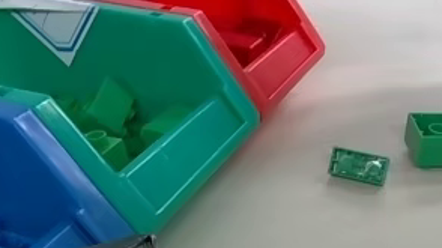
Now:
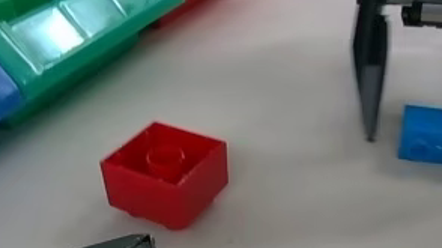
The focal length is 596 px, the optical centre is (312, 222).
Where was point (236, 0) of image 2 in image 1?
[295, 109]
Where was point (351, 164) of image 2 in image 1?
out of view
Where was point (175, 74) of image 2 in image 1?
[254, 198]
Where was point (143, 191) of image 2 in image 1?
out of view
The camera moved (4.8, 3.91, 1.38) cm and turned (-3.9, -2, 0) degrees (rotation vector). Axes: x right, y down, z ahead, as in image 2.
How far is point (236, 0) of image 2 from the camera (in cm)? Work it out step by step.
Same point in image 1: (295, 109)
Lens distortion: small
Corrected for the turn = (295, 109) rotated by (3.9, 2, 0) degrees = (316, 66)
Disparity in x = 316 − 236 = 80 px
Pixels from centre = 316 − 312 = 4 px
Depth = (focal length × move right − pixels from centre × move ahead) / disparity = (596 × 4.8 − 4 × 1.38) / 80 = (2860.8 − 5.52) / 80 = 2855.28 / 80 = 35.7 cm
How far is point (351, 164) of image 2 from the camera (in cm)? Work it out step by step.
Same point in image 1: out of view, so can't triangulate
Depth ≈ 23.5 cm
